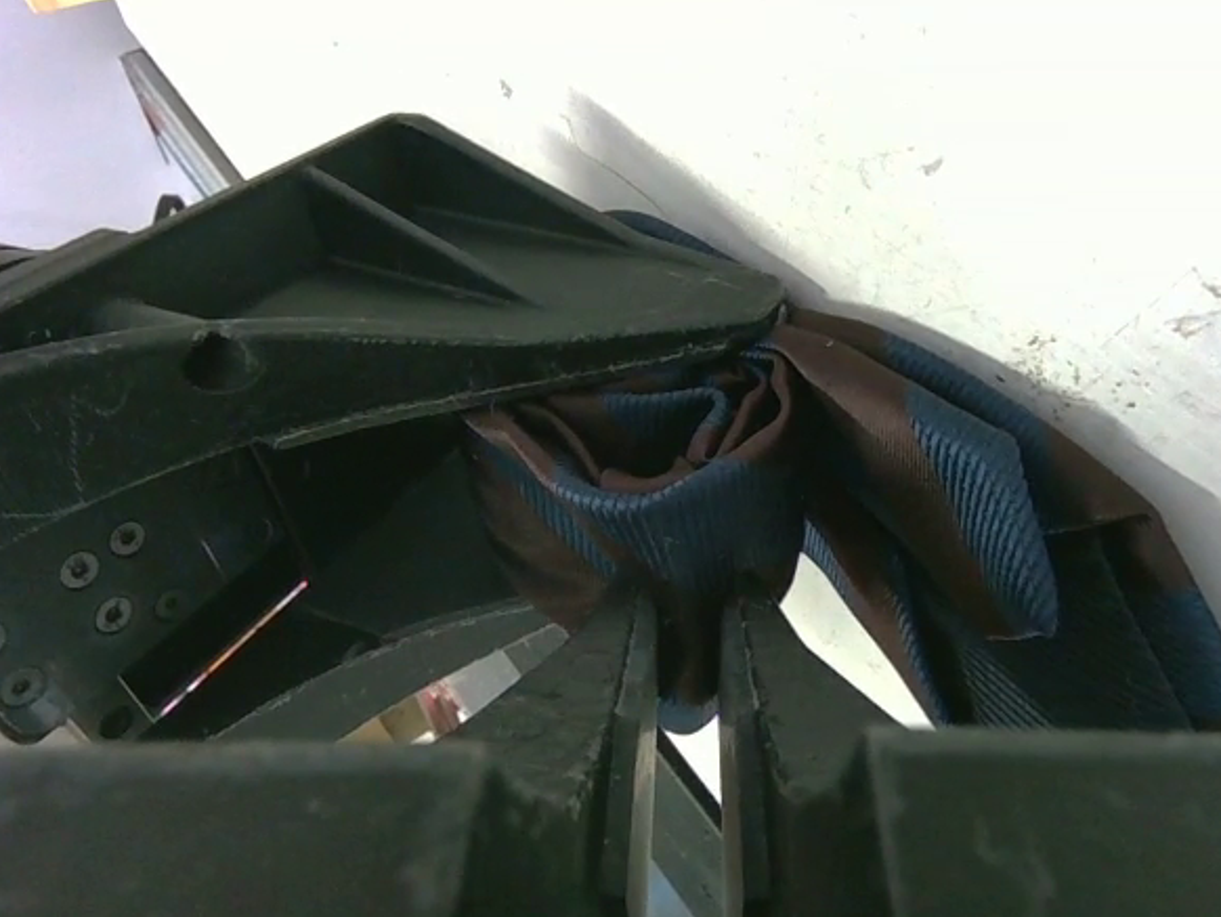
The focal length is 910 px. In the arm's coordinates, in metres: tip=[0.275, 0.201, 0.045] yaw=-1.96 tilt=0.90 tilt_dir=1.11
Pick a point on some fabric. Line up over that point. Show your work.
Fabric: pixel (823, 445)
Where the gripper would land: (790, 522)
Gap right in the image ≈ 0.006 m
Gap up in the image ≈ 0.024 m
Image right, in the arm's axes = (cos(yaw), sin(yaw)) = (cos(-1.96), sin(-1.96)) = (-0.379, -0.925)
Image up, in the arm's axes = (-sin(yaw), cos(yaw)) = (0.925, -0.379)
Move = gap right × image right + gap up × image up = 0.006 × (-0.379, -0.925) + 0.024 × (0.925, -0.379) = (0.020, -0.015) m
Target = tip + move = (0.275, 0.201) + (0.020, -0.015) = (0.295, 0.186) m
Length of the move = √(0.020² + (-0.015)²) = 0.025 m
Lined up to begin with (within 0.02 m)? 0.025 ≥ 0.02, so no
